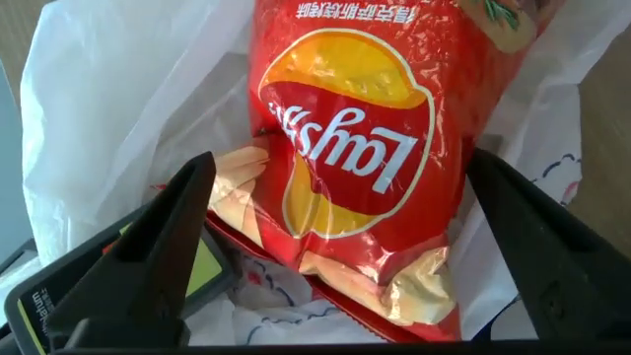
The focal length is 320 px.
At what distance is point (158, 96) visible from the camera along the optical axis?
185 millimetres

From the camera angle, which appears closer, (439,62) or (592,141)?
(439,62)

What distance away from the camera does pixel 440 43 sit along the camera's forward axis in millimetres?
102

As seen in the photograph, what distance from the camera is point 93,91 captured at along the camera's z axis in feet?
0.611

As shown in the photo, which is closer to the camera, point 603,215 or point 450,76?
point 450,76

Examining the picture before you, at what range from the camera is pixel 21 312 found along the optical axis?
155 mm

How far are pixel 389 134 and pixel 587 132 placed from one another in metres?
0.173

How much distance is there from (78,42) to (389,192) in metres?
0.197

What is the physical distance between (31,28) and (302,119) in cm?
24.3

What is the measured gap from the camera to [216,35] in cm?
18.1

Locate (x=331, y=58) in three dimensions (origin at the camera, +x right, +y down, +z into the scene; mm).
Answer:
(6, -41, 111)

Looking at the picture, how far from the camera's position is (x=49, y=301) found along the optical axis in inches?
6.30

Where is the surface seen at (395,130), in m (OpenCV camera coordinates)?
(0.027, -0.015, 0.107)

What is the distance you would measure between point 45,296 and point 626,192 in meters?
0.328

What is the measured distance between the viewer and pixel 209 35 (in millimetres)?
180

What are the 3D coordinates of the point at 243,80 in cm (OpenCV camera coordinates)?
(-4.2, -5.7, 18.9)

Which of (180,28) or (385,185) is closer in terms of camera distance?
(385,185)

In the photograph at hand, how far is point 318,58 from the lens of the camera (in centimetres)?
11.3

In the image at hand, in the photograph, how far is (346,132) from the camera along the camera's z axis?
0.111 metres

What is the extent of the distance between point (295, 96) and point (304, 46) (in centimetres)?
1.8

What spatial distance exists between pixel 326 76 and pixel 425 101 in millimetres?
34
